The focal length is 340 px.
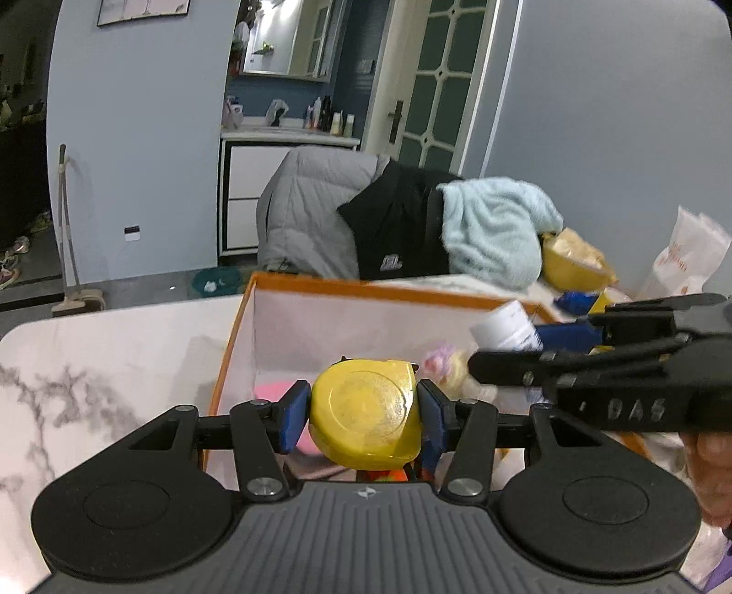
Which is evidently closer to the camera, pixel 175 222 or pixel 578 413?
pixel 578 413

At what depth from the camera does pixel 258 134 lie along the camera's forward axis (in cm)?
153.6

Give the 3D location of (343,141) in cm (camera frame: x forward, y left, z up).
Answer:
(176.3, 12.9, 92.1)

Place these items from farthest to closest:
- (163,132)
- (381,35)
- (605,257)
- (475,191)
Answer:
(381,35) → (163,132) → (605,257) → (475,191)

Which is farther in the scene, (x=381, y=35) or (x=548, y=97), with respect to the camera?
(x=381, y=35)

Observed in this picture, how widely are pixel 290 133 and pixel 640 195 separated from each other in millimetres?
1673

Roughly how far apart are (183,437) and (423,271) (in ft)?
2.303

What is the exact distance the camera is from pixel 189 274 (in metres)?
1.692

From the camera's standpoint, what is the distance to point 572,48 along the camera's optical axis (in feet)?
2.177

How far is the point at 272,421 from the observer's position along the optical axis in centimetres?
9.8

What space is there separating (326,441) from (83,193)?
177.0cm

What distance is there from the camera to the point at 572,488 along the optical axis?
52mm

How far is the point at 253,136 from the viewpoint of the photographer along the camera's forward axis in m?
1.526

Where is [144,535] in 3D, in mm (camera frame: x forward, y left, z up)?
(40, 39, -41)

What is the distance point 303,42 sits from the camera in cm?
177.0

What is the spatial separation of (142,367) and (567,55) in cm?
125.0

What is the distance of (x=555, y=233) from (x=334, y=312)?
67.8cm

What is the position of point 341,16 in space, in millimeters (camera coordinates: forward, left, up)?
(1696, 169, 1972)

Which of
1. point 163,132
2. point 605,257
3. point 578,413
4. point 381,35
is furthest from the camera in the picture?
point 381,35

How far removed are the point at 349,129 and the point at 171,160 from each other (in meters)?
1.041

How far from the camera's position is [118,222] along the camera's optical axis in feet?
4.363

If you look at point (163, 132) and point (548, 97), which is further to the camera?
point (163, 132)

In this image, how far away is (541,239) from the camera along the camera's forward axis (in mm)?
731
